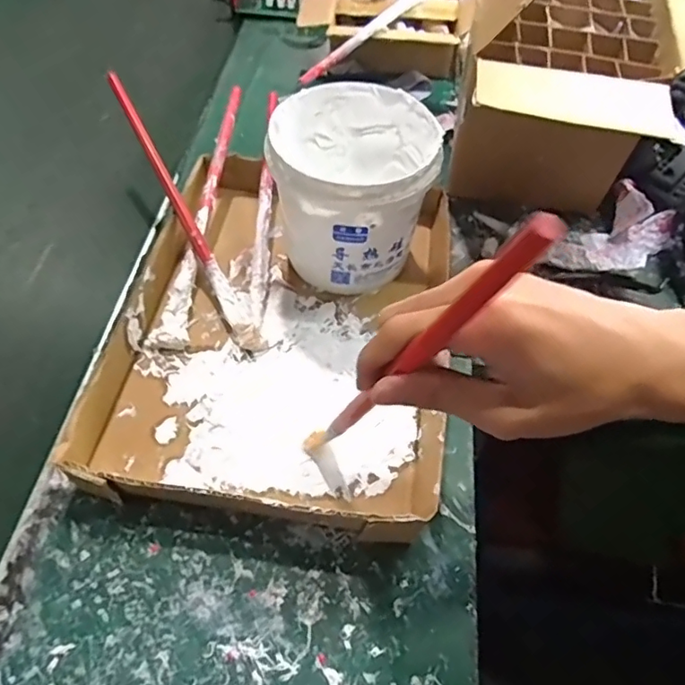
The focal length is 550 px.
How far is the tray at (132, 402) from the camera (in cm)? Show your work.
Opposite edges: (58, 445), (445, 445)
True size across the view ≈ 29.4 cm
Size in pixels = 445 - 58 = 387 px
Depth = focal length · true size / size in pixels = 550 · 29.4 / 387 = 41.8 cm
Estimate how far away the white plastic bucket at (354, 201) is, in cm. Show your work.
Opposite edges: (351, 81), (351, 294)
True size across the view ≈ 16.8 cm
Size in pixels = 294 - 81 = 213 px
Depth = focal length · true size / size in pixels = 550 · 16.8 / 213 = 43.4 cm
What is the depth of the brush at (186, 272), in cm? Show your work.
Opposite edges: (240, 88), (154, 346)
True size across the view ≈ 23.2 cm
Size in pixels = √((240 - 154)² + (346 - 88)²) = 272 px
Depth = focal length · true size / size in pixels = 550 · 23.2 / 272 = 46.9 cm
